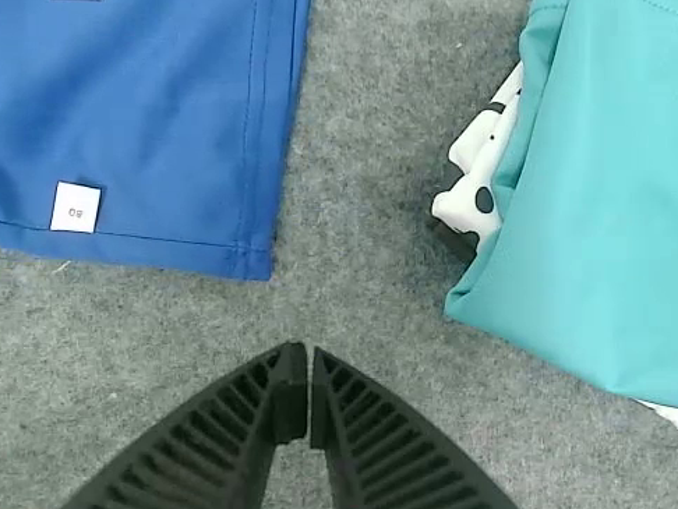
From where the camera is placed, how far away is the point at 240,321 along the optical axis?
9.99 inches

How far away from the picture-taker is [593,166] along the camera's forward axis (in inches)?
8.98

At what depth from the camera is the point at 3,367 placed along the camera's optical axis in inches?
9.28

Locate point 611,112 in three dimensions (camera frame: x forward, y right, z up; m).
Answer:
(0.229, 0.099, 0.052)

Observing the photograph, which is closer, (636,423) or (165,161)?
(165,161)

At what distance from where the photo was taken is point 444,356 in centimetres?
27.2

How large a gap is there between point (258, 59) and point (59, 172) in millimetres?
86

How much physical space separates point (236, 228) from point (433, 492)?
0.555 feet

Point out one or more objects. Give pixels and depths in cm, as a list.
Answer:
- folded teal shirt (643, 162): 23.1 cm
- spotted white cloth (483, 181): 23.5 cm

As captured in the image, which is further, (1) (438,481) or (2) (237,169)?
(2) (237,169)

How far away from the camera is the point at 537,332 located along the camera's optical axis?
22.8cm

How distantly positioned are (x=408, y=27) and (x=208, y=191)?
11.2 centimetres

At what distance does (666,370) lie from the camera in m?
0.23

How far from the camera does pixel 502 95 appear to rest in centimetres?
25.8

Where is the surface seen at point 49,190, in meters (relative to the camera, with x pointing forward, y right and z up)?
(0.233, -0.106, 0.023)

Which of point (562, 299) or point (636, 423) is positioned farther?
point (636, 423)

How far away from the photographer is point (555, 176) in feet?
0.74
